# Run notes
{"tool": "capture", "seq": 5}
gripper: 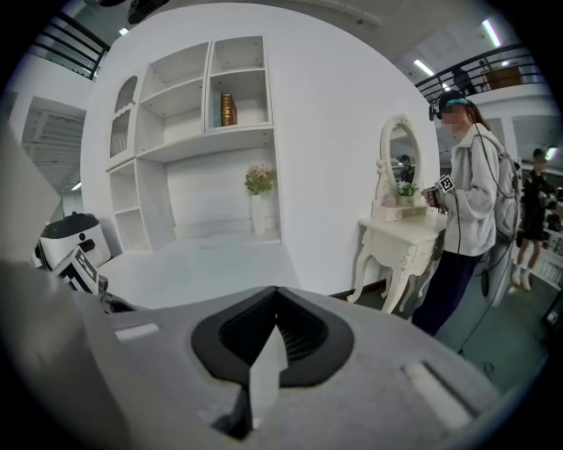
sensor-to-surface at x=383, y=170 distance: 31.7 inches
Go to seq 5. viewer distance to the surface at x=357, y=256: 39.1 inches
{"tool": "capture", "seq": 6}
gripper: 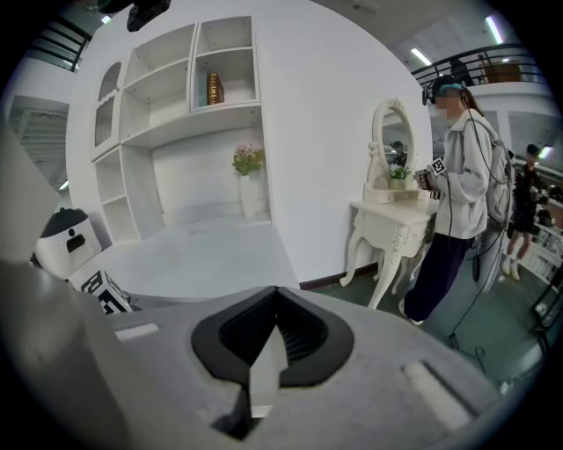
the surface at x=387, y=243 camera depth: 24.8 inches
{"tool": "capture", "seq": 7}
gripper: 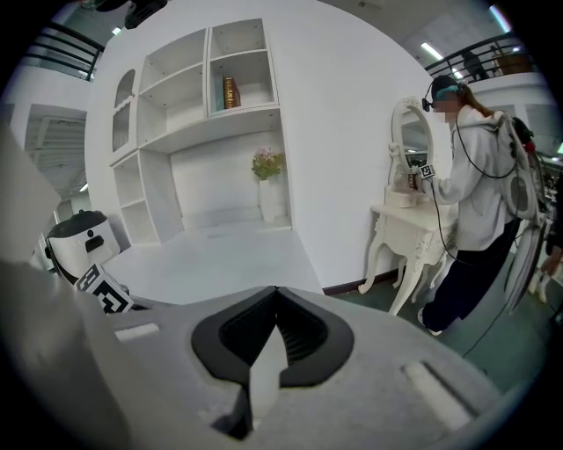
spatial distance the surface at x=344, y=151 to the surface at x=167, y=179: 42.6 inches
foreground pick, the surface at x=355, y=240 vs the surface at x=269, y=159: the surface at x=269, y=159
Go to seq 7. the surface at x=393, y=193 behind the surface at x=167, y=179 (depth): 4.0 inches
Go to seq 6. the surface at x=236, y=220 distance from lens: 26.3 inches
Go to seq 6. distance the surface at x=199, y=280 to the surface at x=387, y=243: 34.6 inches
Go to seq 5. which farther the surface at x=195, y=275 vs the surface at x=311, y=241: the surface at x=311, y=241
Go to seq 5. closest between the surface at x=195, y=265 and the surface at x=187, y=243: the surface at x=195, y=265
